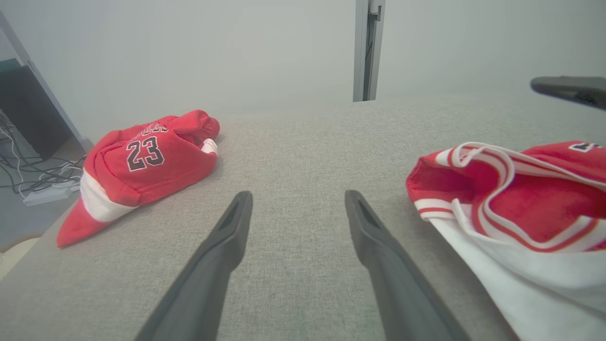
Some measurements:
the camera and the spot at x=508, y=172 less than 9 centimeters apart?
No.
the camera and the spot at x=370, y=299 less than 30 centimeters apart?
Yes.
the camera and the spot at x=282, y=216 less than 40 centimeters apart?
Yes.
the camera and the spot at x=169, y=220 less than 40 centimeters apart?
Yes.
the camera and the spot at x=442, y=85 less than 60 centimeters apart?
No.
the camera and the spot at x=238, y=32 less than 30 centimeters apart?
No.
